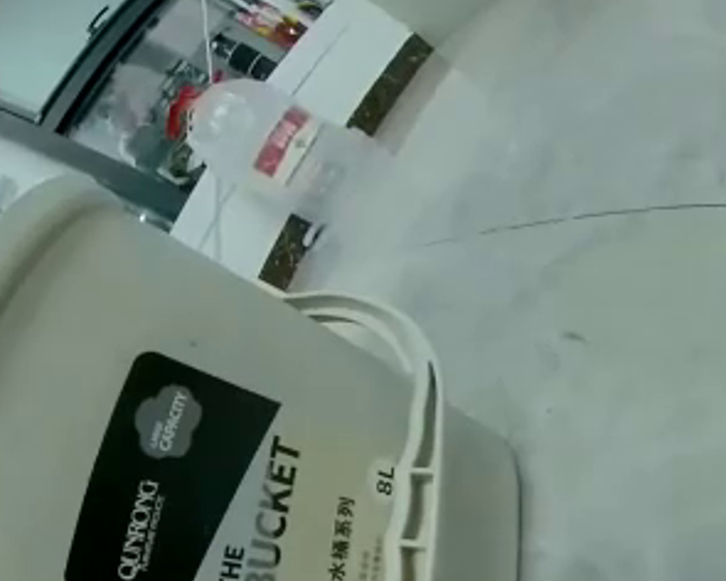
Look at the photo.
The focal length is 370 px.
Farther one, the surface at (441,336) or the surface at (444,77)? surface at (444,77)
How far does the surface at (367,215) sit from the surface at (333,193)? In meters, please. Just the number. 0.285
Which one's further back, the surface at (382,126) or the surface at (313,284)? surface at (382,126)
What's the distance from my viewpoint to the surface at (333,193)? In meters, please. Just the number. 1.026
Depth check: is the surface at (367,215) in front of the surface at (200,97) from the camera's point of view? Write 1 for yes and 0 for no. 1
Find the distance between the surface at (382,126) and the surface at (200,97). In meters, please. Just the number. 0.579
